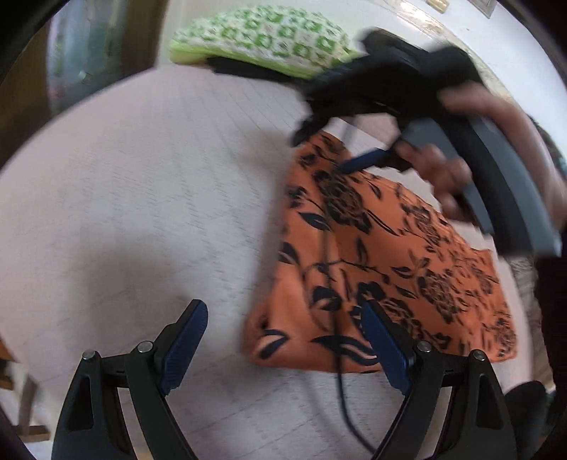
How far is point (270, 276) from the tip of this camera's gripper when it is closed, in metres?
0.062

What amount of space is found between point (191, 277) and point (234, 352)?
0.069 meters

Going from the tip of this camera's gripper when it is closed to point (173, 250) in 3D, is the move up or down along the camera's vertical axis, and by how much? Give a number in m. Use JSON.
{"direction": "up", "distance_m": 0.026}

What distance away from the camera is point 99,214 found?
6.22 inches

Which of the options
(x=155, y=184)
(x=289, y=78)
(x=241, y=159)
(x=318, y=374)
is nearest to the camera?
(x=318, y=374)

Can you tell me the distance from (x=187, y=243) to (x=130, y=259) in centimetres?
5.5

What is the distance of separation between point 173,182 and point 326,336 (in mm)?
212

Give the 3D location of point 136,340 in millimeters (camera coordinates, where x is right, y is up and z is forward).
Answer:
(-109, -74, 123)

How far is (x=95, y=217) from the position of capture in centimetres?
15.5

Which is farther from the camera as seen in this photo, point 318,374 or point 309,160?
point 309,160

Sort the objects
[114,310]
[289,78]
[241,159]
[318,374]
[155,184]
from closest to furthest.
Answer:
[114,310] → [318,374] → [155,184] → [241,159] → [289,78]

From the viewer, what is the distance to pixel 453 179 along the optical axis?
122 mm

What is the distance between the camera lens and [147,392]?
4.5 centimetres

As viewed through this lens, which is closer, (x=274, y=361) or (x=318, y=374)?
(x=274, y=361)

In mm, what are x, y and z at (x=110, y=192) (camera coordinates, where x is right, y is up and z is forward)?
(-184, 52, 174)

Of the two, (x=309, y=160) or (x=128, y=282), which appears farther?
(x=309, y=160)

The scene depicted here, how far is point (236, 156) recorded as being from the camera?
0.880ft

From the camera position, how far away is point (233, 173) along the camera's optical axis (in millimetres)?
249

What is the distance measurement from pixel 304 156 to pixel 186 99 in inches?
10.96

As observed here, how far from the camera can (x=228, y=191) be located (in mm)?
231

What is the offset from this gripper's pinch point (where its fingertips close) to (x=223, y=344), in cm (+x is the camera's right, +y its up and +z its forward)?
(-4.5, -4.4, 1.6)

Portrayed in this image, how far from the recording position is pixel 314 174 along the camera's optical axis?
0.232 metres

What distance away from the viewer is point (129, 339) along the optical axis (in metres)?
0.121

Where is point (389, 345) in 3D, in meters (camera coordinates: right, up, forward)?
(0.046, -0.045, 0.078)

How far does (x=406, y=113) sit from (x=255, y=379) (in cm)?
24.4

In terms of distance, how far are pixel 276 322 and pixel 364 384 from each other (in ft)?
0.392

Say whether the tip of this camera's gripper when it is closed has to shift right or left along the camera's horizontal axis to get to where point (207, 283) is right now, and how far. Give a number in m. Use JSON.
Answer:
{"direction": "left", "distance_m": 0.061}
